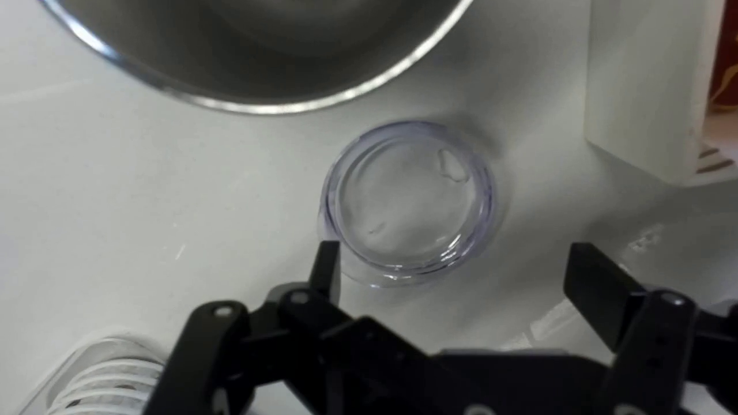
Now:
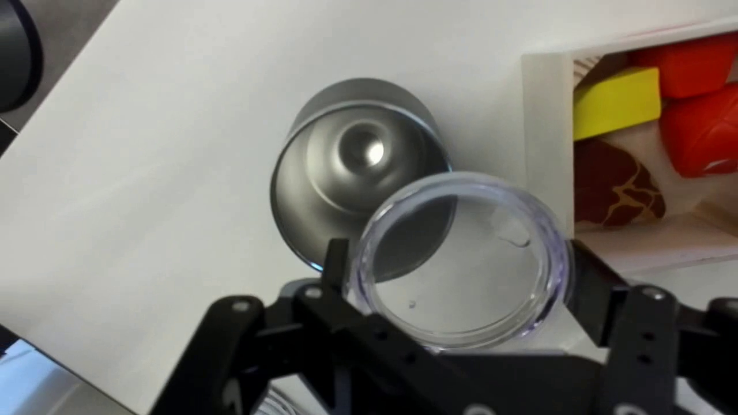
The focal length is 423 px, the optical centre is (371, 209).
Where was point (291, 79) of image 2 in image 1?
out of view
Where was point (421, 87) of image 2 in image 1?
out of view
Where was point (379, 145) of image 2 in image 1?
out of view
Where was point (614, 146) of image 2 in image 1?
out of view
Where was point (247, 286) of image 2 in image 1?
[126, 210]
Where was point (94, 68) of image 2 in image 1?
out of view
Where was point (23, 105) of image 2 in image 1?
out of view
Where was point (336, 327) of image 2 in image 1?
on the gripper
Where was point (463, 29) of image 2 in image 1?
out of view
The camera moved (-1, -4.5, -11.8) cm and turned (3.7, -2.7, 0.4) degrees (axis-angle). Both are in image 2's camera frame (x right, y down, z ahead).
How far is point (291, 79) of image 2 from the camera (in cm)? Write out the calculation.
Match in image 1: out of view, so can't triangulate
Depth by eye ≈ 26.6 cm
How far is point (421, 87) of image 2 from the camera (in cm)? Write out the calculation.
Match in image 1: out of view, so can't triangulate
Depth by eye ≈ 26.8 cm
